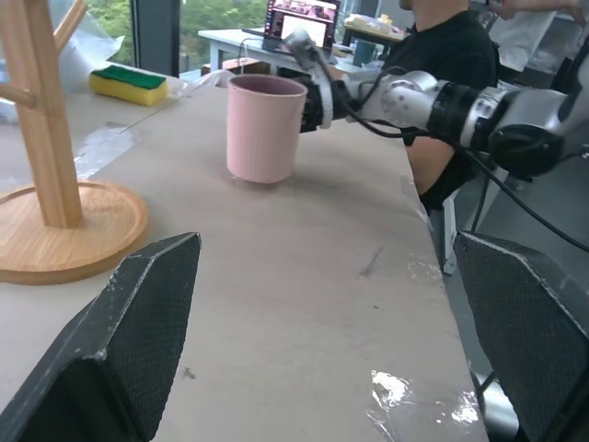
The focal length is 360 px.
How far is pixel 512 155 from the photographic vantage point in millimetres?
350

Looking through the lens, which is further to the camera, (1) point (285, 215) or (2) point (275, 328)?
(1) point (285, 215)

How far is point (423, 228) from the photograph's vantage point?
0.401 metres

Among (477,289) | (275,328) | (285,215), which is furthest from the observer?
(285,215)

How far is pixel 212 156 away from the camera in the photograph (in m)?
0.454

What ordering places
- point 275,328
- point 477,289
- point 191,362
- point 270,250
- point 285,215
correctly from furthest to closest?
point 285,215 > point 270,250 > point 275,328 > point 191,362 > point 477,289

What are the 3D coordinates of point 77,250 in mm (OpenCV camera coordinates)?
(-159, 20, 262)

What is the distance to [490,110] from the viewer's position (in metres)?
0.370

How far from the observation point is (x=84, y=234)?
0.910ft

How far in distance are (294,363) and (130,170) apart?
0.280 meters

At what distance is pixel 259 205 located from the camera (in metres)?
0.377

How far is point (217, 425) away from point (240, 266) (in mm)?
129

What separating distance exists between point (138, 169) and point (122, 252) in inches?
5.93

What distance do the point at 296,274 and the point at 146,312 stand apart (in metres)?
0.236

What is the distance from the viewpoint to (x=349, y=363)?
23.9 cm

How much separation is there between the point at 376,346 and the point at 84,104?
1.721 ft

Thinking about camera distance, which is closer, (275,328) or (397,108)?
(275,328)

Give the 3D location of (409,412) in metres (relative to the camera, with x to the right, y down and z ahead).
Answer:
(0.070, 0.116, 0.219)

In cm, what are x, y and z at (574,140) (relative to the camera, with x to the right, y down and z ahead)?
(25.7, -7.5, 32.8)

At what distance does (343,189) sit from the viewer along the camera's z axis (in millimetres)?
446

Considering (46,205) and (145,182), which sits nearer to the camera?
(46,205)

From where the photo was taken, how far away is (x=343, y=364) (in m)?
0.238

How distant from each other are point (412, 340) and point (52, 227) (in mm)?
286
